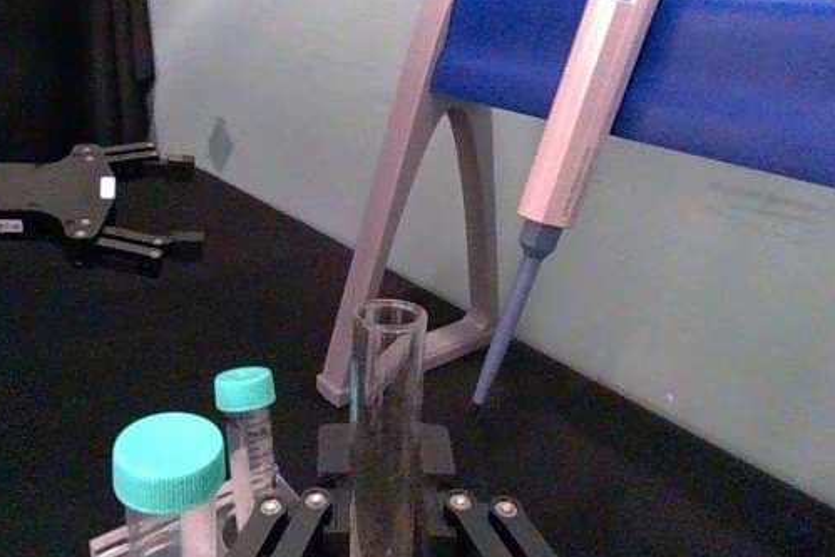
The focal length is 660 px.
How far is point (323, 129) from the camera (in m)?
0.701
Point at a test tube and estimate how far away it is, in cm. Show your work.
Pixel: (392, 432)
Edge pixels: (353, 437), (418, 439)
Apparent size = sqrt((418 - 353)^2 + (439 - 437)^2) = 65 px
Actual size: about 1.4 cm
Depth = focal length * actual size / apparent size = 660 * 1.4 / 65 = 14.2 cm
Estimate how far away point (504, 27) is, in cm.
35.5
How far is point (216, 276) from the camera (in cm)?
61.7
